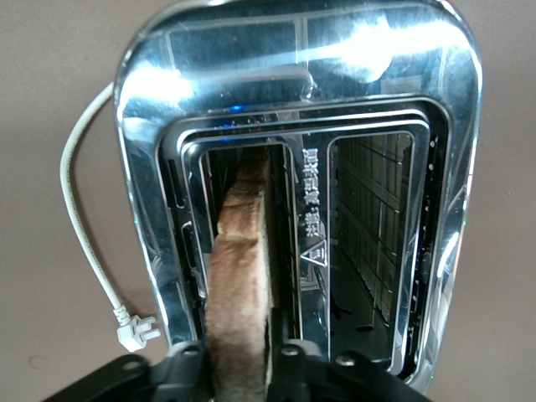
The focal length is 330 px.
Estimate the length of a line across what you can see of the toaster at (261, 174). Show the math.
Physical size: about 14.9 cm
Edges: (122, 157), (467, 201)
Size in the image = sqrt((467 - 122)^2 + (201 - 157)^2) = 348 px
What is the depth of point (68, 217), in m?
0.319
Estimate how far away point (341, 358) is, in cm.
11.2
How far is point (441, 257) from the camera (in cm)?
15.6
